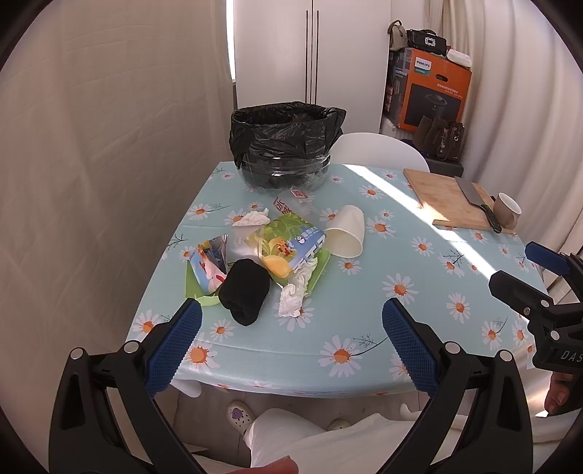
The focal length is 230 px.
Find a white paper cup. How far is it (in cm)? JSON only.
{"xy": [345, 232], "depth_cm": 37.6}
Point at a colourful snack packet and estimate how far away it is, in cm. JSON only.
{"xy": [288, 243], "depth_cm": 33.8}
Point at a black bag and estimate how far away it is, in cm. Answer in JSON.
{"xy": [286, 146], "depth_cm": 40.9}
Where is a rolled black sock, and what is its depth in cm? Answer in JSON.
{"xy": [245, 288], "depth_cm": 29.0}
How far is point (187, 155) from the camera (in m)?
0.818
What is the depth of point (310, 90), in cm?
123.0
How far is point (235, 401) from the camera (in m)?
0.752
